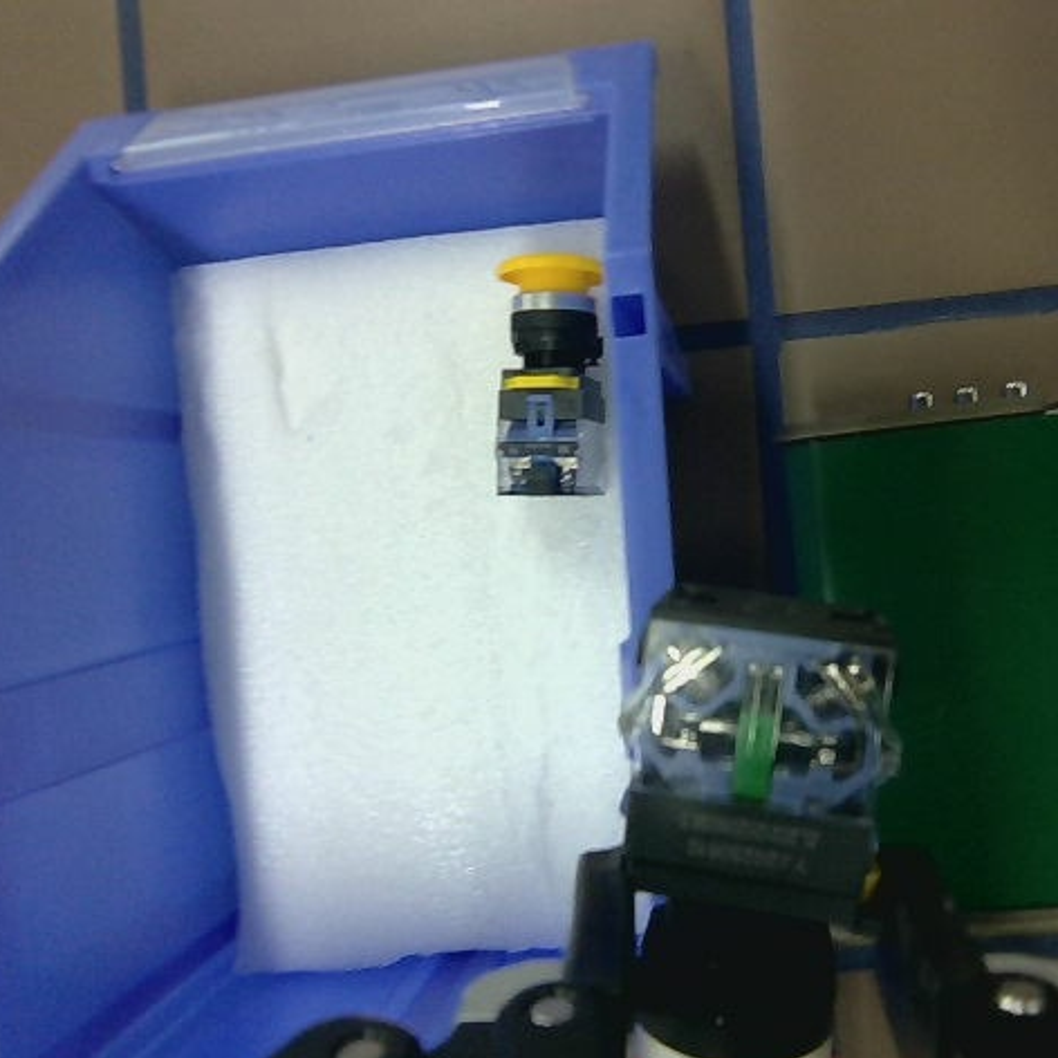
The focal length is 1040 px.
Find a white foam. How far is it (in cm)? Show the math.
Location: (413, 628)
Edges: (385, 242), (436, 949)
Span in pixels = √((436 - 385)² + (949 - 242)²) = 709 px
Physical span ≈ 25.3 cm
Distance = focal length · physical span / span in pixels = 1040 · 25.3 / 709 = 37.1 cm
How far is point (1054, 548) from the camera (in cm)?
31.4
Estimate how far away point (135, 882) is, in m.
0.33
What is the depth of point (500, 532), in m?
0.37
